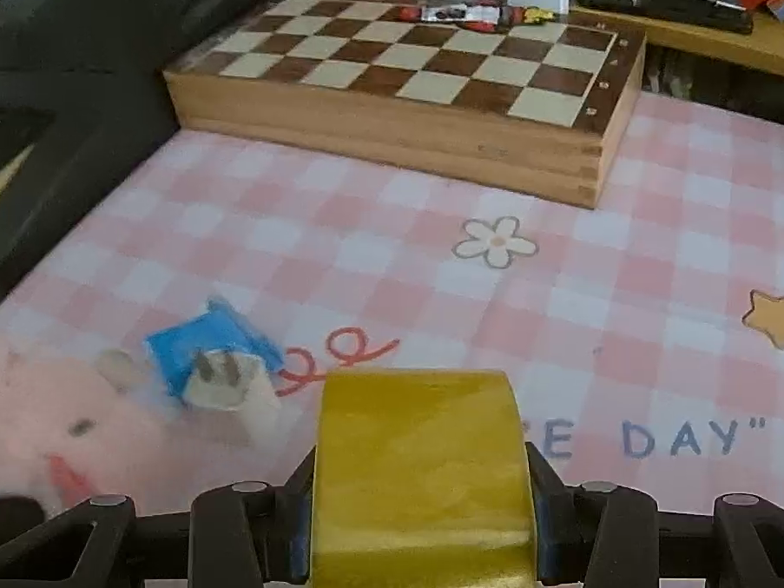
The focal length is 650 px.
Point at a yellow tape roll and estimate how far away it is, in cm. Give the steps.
Position in the image: (420, 484)
Endpoints: (312, 501), (531, 505)
Size in the image = √((531 − 312)² + (505 − 501)²) = 219 px
Actual size ≈ 3.6 cm
Distance = focal length × actual size ÷ size in the image = 650 × 3.6 ÷ 219 = 10.7 cm
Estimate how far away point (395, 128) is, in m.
0.342
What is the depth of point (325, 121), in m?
0.359
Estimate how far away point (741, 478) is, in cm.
21.9
